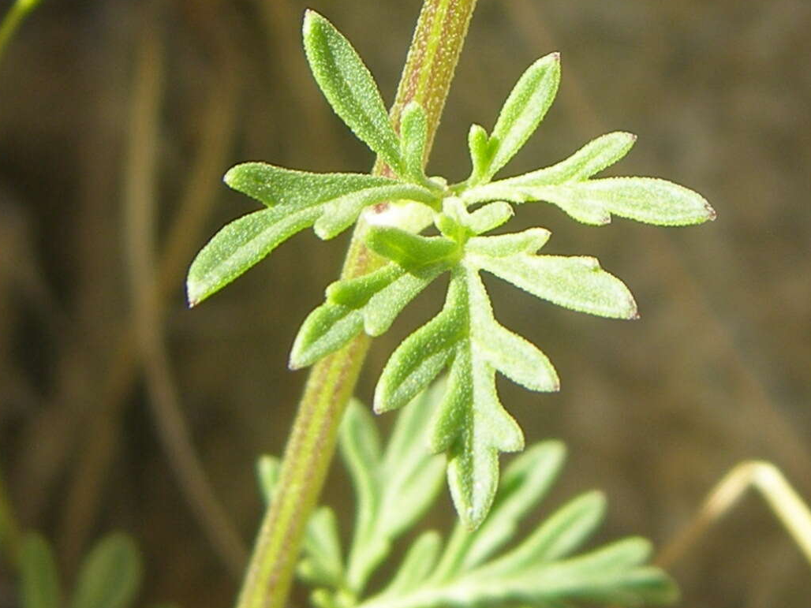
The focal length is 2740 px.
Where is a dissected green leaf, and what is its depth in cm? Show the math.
Pixel: (459, 566)
Endpoints: (263, 486), (672, 598)
Size in pixels = √((672 - 263)² + (598 - 486)²) = 424 px
Actual size ≈ 2.6 cm
Depth = focal length · actual size / size in pixels = 2740 · 2.6 / 424 = 16.8 cm
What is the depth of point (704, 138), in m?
0.241
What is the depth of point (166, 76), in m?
0.228
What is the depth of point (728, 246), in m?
0.242
